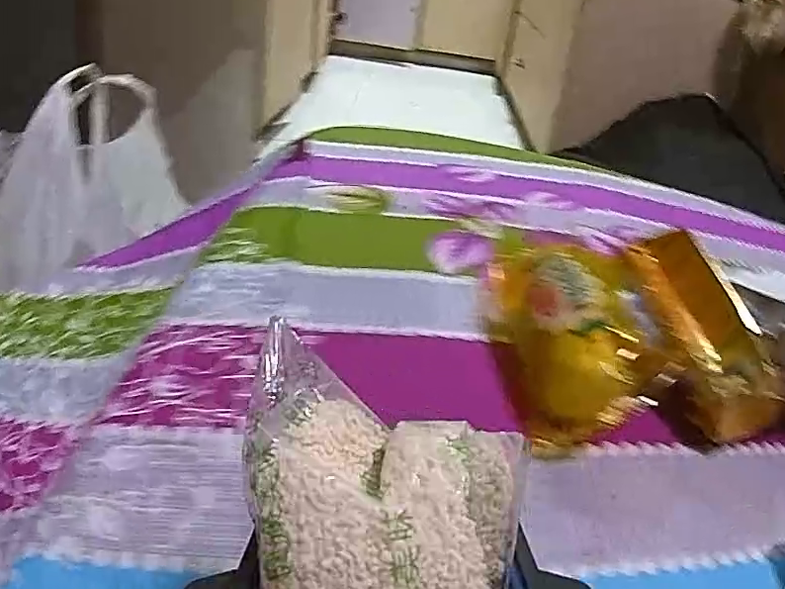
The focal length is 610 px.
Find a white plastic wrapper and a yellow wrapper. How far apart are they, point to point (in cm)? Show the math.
White plastic wrapper: pixel (387, 534), depth ≈ 9.2 cm
Yellow wrapper: pixel (711, 342), depth ≈ 25.2 cm
Offset across the image ≈ 15.5 cm
Depth offset = 25.2 - 9.2 = 16.0 cm
Total distance = sqrt(offset across the image^2 + depth offset^2) = sqrt(15.5^2 + 16.0^2) = 22.3 cm
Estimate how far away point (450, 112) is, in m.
2.250
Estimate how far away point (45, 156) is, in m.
0.470
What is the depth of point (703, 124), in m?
1.280
